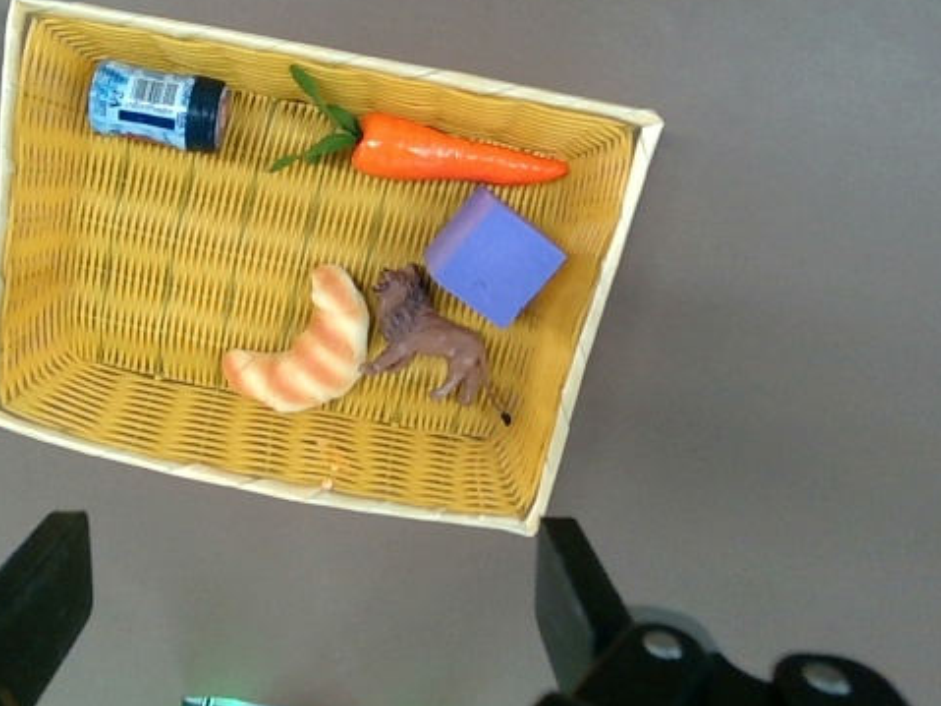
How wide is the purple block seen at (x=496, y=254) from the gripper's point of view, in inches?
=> About 3.0 inches across.
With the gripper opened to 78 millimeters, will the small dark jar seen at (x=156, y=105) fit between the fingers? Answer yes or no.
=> Yes.
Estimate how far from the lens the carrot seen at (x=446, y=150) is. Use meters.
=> Estimated at 0.484 meters.
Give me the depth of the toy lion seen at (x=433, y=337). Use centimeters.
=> I'd say 51.6 centimeters.
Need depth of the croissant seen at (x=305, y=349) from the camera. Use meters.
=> About 0.524 meters.
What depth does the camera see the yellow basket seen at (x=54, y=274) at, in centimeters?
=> 52.9 centimeters from the camera.
